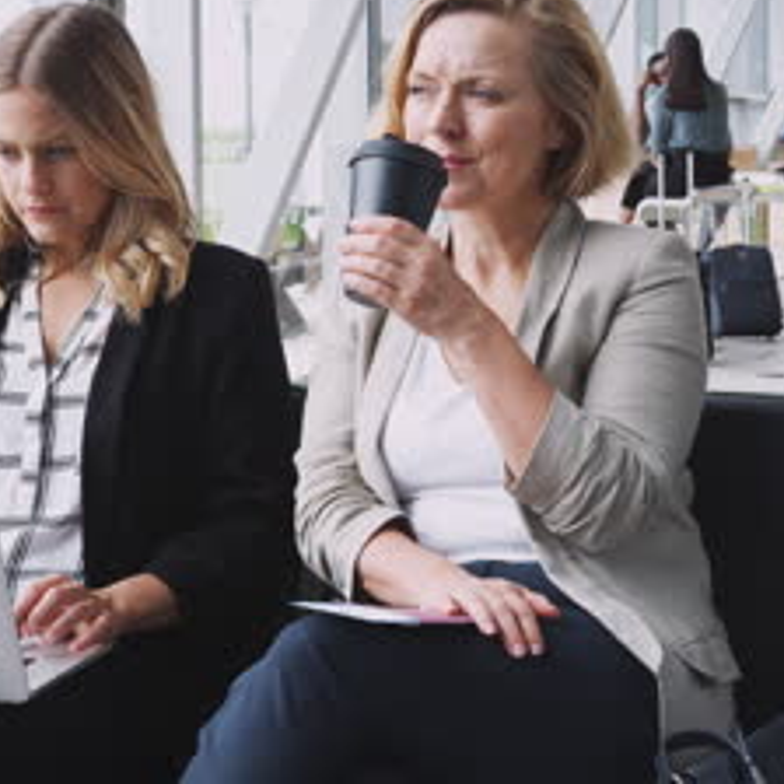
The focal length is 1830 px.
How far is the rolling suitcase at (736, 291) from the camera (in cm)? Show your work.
Opposite edges: (741, 244), (741, 337)
Physical span ≈ 32.8 cm
Span in pixels = 337 − 244 = 93 px
Distance = focal length × physical span / span in pixels = 1830 × 32.8 / 93 = 645.4 cm
